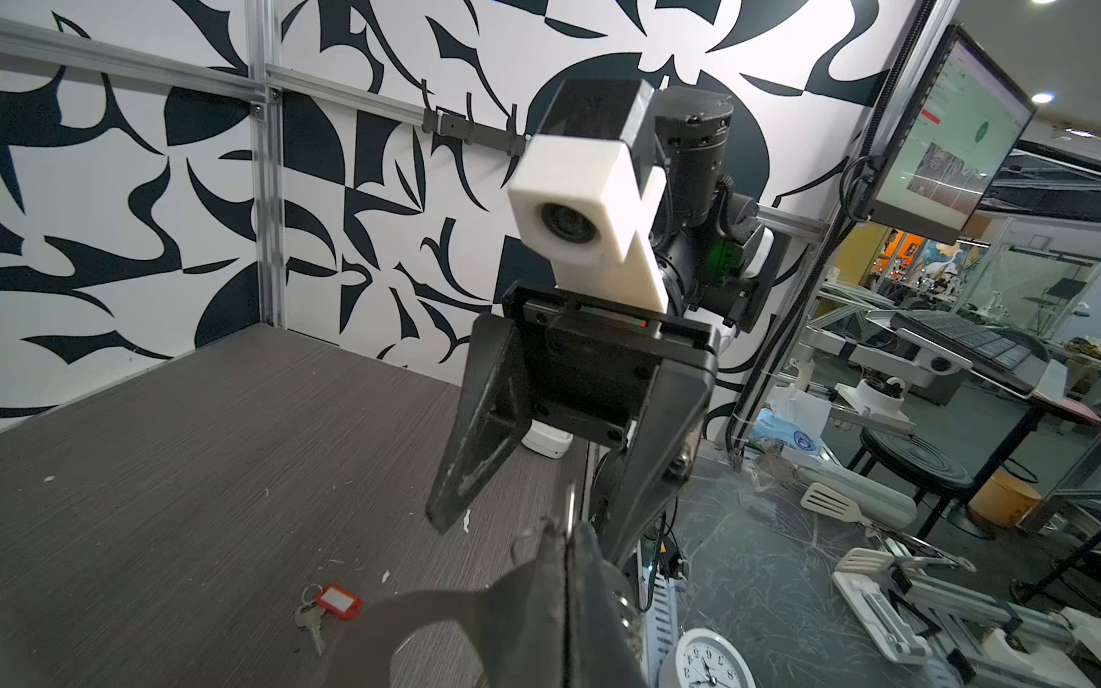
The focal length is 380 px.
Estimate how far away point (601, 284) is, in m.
0.164
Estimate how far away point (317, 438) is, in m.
0.573
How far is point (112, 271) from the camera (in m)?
0.560
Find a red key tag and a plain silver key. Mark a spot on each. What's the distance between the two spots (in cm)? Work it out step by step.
Red key tag: at (340, 598), depth: about 39.4 cm
Plain silver key: at (313, 625), depth: about 37.1 cm
Gap in the image plane: about 1.5 cm
Depth gap = 39.4 - 37.1 = 2.3 cm
Total distance = sqrt(gap in the image plane^2 + depth gap^2) = sqrt(1.5^2 + 2.3^2) = 2.7 cm
